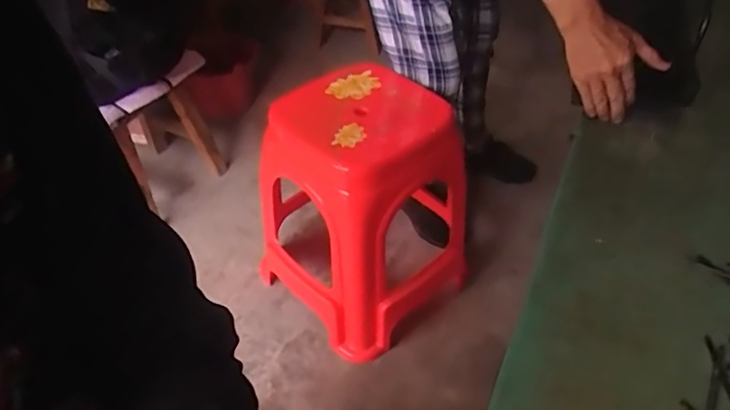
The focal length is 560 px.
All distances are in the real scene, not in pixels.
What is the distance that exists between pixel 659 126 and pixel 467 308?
0.624 metres

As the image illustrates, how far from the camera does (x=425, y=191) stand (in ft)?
4.345

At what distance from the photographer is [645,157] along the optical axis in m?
0.769

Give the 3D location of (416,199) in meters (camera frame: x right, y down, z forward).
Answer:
(0.130, -0.013, 1.402)

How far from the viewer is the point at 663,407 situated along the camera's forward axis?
487 millimetres

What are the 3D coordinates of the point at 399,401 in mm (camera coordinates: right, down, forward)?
(66, 383, 1086)

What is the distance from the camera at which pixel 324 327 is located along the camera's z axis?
121.9cm

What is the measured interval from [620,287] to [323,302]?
0.673 metres

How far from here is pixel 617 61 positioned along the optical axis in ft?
2.288

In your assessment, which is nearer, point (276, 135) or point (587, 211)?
point (587, 211)

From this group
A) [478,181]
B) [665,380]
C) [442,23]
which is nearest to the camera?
[665,380]

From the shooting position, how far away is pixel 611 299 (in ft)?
1.822

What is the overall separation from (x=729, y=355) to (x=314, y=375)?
2.641 ft

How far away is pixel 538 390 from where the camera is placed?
492 millimetres

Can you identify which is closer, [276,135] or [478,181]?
[276,135]

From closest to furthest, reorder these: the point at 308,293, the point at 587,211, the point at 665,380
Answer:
1. the point at 665,380
2. the point at 587,211
3. the point at 308,293

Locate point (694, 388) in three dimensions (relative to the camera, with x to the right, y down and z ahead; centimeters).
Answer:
(29.5, 16.5, 50.0)

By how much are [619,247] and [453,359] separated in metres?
0.620

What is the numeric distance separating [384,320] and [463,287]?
23.8 cm

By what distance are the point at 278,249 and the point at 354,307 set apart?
0.780 feet

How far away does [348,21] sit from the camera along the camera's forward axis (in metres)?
2.077

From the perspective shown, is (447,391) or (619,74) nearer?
(619,74)

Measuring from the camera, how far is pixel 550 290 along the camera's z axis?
1.815 ft
